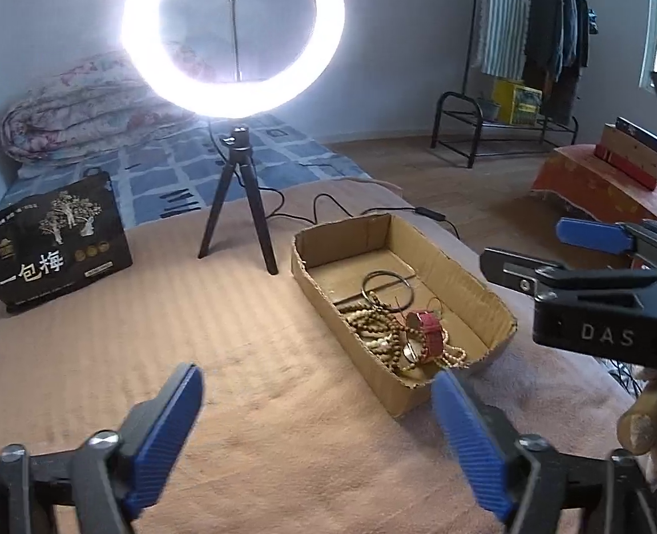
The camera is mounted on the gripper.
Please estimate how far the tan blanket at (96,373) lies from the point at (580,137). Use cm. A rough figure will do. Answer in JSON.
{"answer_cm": 339}
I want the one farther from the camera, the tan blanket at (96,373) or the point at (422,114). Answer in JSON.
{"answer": "point at (422,114)"}
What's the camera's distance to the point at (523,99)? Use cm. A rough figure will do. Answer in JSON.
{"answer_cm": 181}
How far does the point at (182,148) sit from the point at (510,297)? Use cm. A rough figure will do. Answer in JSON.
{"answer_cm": 93}
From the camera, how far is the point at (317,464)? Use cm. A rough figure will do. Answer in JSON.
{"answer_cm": 28}
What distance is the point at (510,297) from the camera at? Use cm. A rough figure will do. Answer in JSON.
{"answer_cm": 48}
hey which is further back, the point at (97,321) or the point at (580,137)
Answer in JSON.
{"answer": "point at (580,137)"}
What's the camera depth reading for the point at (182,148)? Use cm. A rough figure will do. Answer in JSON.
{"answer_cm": 94}
